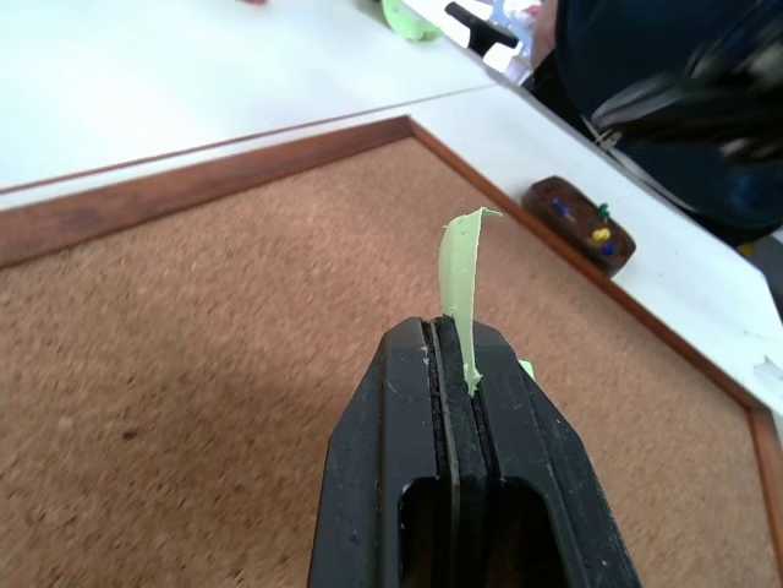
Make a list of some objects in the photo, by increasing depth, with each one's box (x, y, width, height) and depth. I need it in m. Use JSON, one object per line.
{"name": "cork board", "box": [0, 138, 779, 450], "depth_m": 0.126}
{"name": "yellow push pin", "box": [592, 228, 20, 15], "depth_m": 0.348}
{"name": "light green object", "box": [382, 0, 61, 40], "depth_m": 0.532}

